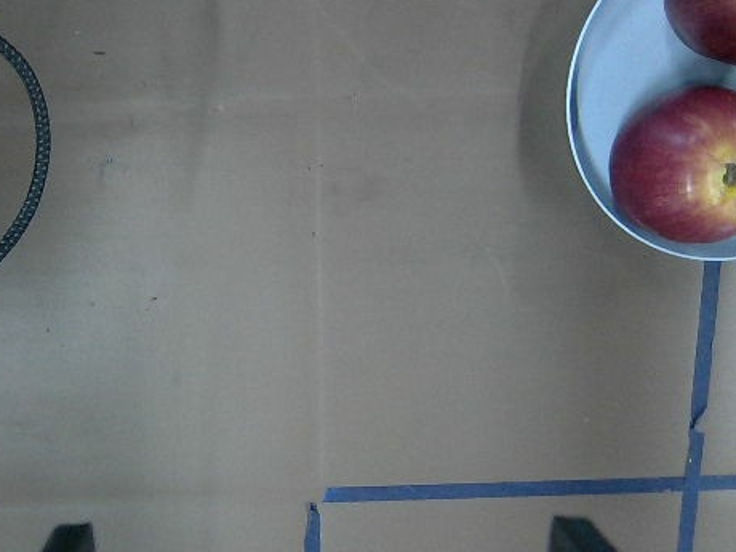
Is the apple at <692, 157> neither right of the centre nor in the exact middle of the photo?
No

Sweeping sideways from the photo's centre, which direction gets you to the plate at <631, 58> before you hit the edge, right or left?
Right

